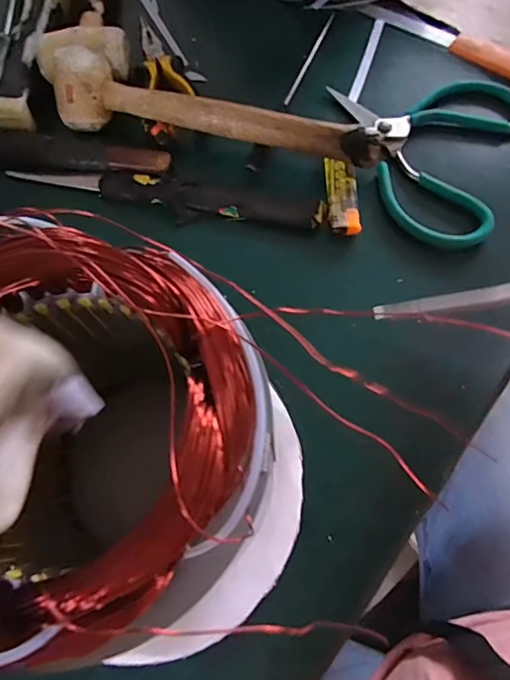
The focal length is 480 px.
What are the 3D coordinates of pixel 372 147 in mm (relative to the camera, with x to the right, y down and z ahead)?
(87, -143, 357)

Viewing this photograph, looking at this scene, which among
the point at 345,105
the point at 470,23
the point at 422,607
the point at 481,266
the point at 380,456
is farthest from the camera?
the point at 422,607

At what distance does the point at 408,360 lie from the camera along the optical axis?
322 millimetres

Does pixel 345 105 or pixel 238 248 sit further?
pixel 345 105

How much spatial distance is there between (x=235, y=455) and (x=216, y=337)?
4.0cm

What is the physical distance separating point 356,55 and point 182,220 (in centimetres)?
22.8

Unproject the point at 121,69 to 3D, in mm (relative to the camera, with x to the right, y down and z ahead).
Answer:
(-116, -235, 415)

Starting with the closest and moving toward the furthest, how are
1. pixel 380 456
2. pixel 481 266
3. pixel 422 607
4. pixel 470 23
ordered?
pixel 380 456 < pixel 481 266 < pixel 470 23 < pixel 422 607

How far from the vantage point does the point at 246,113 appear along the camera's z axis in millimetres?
369

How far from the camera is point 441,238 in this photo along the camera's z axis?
35.6cm

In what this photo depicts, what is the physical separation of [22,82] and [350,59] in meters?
0.287

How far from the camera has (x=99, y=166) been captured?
0.395 metres

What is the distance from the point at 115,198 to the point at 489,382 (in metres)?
0.311

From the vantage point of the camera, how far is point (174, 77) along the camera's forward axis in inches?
16.42

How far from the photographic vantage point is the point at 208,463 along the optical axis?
5.73 inches

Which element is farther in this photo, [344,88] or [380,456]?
[344,88]

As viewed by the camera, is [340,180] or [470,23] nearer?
[340,180]

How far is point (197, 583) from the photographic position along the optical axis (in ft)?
0.553

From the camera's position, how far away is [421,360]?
320 mm

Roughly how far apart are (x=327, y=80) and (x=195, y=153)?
13.5 centimetres

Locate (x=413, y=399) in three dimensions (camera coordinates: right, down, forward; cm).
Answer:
(10.6, 4.0, 32.1)

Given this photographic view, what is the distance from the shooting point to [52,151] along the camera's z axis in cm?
40.1

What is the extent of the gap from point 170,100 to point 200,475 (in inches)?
13.27
